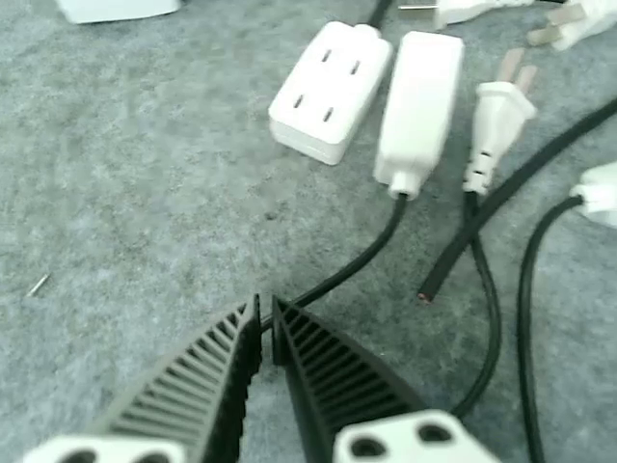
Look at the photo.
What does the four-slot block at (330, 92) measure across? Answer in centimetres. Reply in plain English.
Approximately 2.8 cm.
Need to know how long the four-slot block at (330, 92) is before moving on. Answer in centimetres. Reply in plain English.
It's 4.9 cm long.
